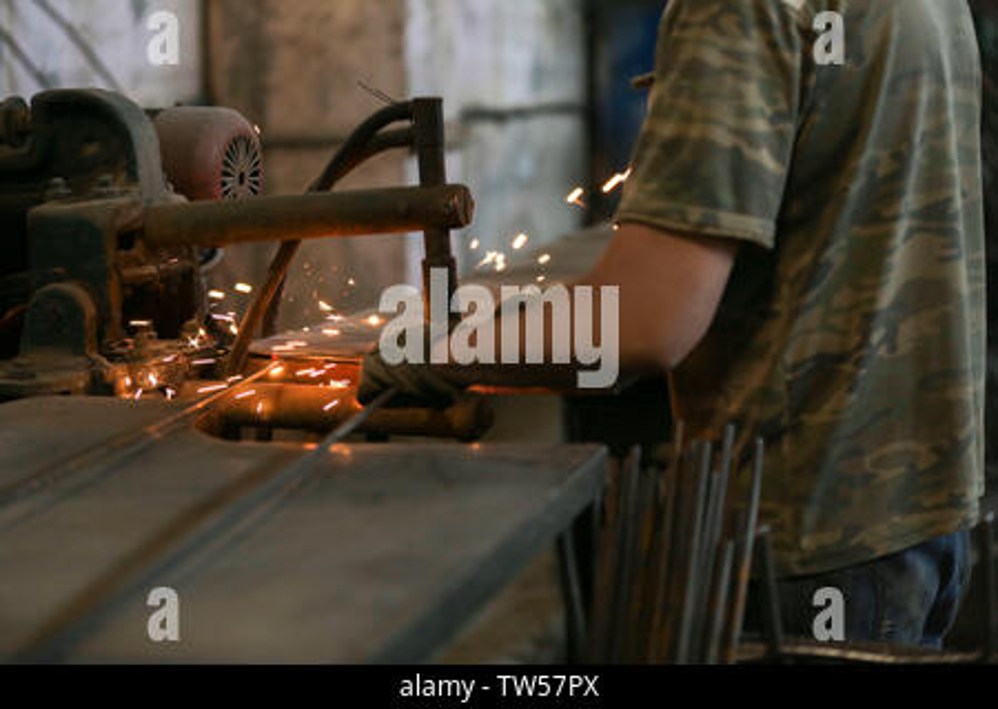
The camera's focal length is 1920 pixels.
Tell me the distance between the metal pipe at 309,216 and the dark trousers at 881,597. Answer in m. 1.14 m
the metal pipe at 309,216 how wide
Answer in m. 0.07 m
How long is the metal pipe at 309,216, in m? 0.53 m
